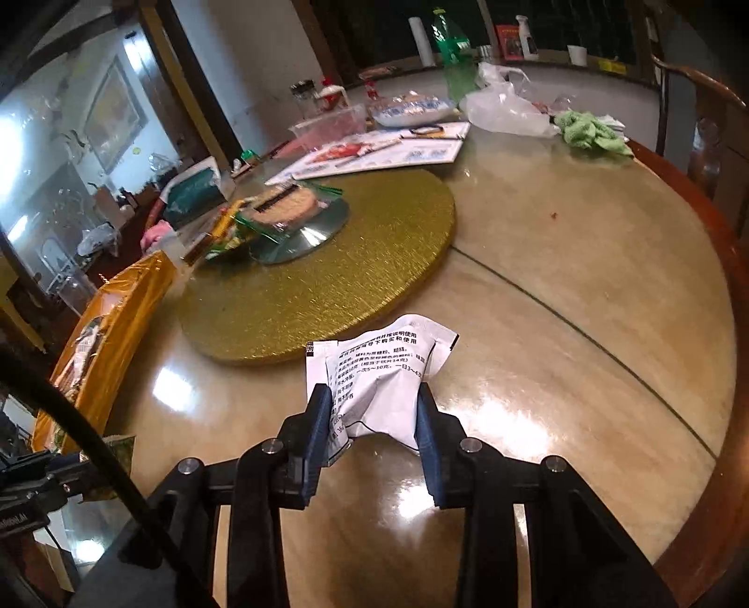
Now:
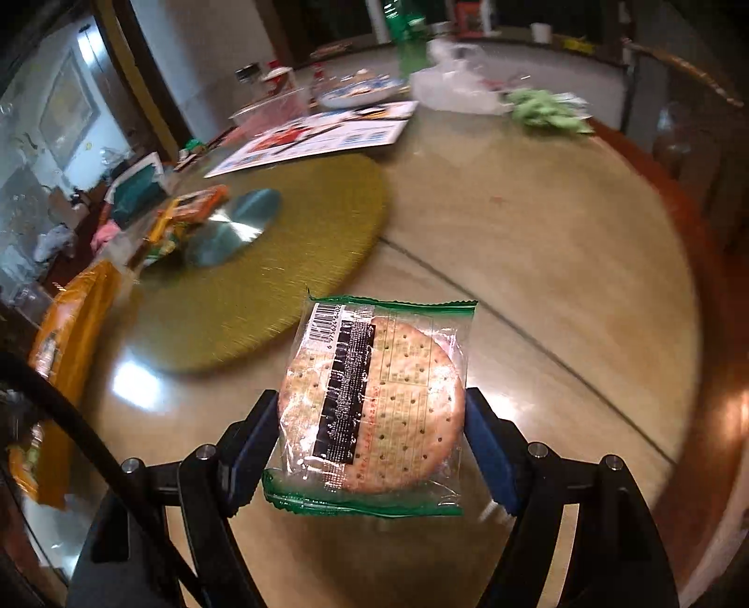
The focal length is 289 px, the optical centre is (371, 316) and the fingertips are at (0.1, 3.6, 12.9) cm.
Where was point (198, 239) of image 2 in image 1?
[262, 239]
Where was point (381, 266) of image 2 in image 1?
[454, 272]
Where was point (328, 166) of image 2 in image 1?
[393, 179]
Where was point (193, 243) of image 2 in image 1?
[255, 243]
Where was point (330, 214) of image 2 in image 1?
[400, 222]
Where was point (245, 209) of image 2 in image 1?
[311, 214]
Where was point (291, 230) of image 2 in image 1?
[362, 235]
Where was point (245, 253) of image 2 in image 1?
[314, 254]
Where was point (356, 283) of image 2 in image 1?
[430, 286]
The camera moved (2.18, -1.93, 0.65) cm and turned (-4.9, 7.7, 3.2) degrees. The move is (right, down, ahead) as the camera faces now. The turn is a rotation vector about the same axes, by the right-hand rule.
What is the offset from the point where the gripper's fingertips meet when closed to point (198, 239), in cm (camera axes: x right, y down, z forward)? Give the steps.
Same point in image 1: (262, 239)
Lens distortion: too large to triangulate
Estimated depth: about 26.4 cm
Right of the camera: about -18.7 cm
Down from the camera: about -8.3 cm
From the fingertips = (right, down, depth) - fingertips = (-18.7, -8.3, 26.4) - (0.1, 3.6, 12.9) = (-18.8, -11.9, 13.5) cm
Between the fingers? no
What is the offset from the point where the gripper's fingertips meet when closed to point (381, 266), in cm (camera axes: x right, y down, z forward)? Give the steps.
Same point in image 1: (454, 272)
Lens distortion: too large to triangulate
Estimated depth: about 20.9 cm
Right of the camera = (x - centre x) * depth / focal length = (381 - 371) * 20.9 / 289 = 0.7 cm
Down from the camera = (y - centre y) * depth / focal length = (266 - 316) * 20.9 / 289 = -3.6 cm
From the fingertips = (right, down, depth) - fingertips = (0.7, -3.6, 20.9) - (0.1, 3.6, 12.9) = (0.6, -7.2, 8.0) cm
Between the fingers? no
